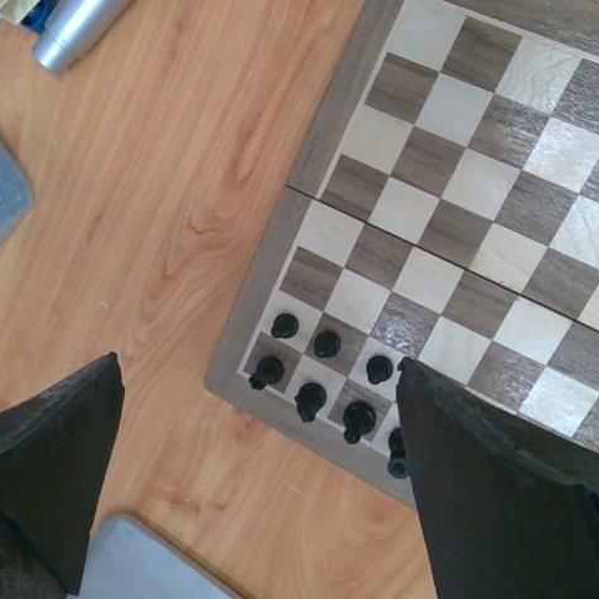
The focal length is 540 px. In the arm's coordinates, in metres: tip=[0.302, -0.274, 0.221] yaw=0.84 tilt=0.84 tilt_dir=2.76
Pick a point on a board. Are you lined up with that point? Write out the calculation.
Board: pixel (528, 236)
Spot straight below the gripper: (367, 302)
Error right in the picture ≈ 0.085 m
Error up in the picture ≈ 0.040 m
Picture right, in the arm's axes = (cos(yaw), sin(yaw)) = (cos(0.84), sin(0.84)) = (0.667, 0.745)
Picture up, in the arm's axes = (-sin(yaw), cos(yaw)) = (-0.745, 0.667)
Move = error right × picture right + error up × picture up = 0.085 × (0.667, 0.745) + 0.040 × (-0.745, 0.667) = (0.027, 0.090) m
New position = tip + move = (0.302, -0.274) + (0.027, 0.090) = (0.329, -0.184) m
Distance to move = √(0.027² + 0.090²) = 0.094 m
Lined up (within 0.02 m)? 0.094 ≥ 0.02, so no
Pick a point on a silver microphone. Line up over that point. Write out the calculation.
Silver microphone: pixel (58, 44)
Spot straight below the gripper: (367, 302)
Error right in the picture ≈ -0.211 m
Error up in the picture ≈ 0.164 m
Picture right, in the arm's axes = (cos(yaw), sin(yaw)) = (cos(0.84), sin(0.84)) = (0.667, 0.745)
Picture up, in the arm's axes = (-sin(yaw), cos(yaw)) = (-0.745, 0.667)
Move = error right × picture right + error up × picture up = -0.211 × (0.667, 0.745) + 0.164 × (-0.745, 0.667) = (-0.263, -0.048) m
New position = tip + move = (0.302, -0.274) + (-0.263, -0.048) = (0.039, -0.322) m
Distance to move = √((-0.263)² + (-0.048)²) = 0.267 m
Already lined up (within 0.02 m)? 0.267 ≥ 0.02, so no
